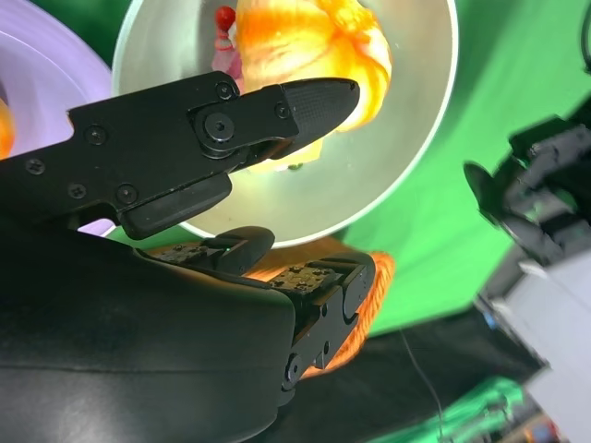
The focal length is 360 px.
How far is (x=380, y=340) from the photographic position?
96.2 cm

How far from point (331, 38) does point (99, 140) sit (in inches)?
6.09

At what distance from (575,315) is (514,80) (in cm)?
224.2

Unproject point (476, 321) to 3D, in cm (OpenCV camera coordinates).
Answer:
(51.5, 29.5, 103.8)

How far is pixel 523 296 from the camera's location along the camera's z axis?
2379mm

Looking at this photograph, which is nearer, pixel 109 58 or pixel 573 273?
pixel 109 58

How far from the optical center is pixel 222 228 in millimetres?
264

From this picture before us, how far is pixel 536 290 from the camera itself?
7.494ft

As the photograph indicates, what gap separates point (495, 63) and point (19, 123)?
408 millimetres

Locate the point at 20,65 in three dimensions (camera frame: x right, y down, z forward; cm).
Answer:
(-16.5, -9.1, 21.0)

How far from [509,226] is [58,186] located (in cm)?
28.4

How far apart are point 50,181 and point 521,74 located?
447 millimetres

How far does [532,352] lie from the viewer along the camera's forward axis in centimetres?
102.7

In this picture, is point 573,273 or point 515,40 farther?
point 573,273

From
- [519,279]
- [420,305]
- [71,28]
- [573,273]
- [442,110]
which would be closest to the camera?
[71,28]

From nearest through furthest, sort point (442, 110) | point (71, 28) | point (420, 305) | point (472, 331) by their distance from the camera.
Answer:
1. point (71, 28)
2. point (442, 110)
3. point (420, 305)
4. point (472, 331)

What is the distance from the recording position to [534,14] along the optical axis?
0.33 metres

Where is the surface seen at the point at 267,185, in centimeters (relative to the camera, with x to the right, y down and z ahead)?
(-2.8, -3.1, 31.0)

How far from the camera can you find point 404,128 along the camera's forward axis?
28.2 cm

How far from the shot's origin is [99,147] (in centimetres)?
6.6

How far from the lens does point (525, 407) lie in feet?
8.71

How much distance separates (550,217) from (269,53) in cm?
24.2

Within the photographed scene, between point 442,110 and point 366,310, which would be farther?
point 366,310
